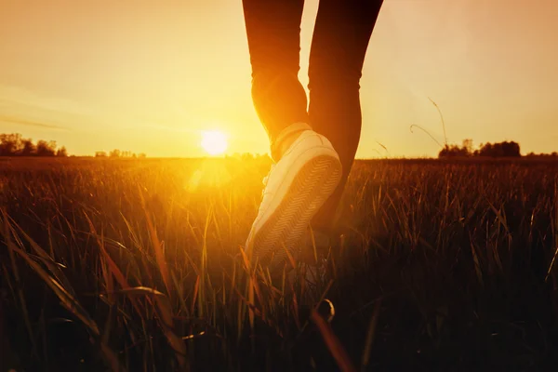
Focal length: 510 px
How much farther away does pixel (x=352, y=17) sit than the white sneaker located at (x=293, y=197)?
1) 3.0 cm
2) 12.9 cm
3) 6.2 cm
2)
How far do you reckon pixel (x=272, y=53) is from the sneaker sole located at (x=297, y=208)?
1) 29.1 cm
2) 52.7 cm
1)
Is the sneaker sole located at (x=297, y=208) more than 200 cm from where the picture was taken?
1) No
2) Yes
1)
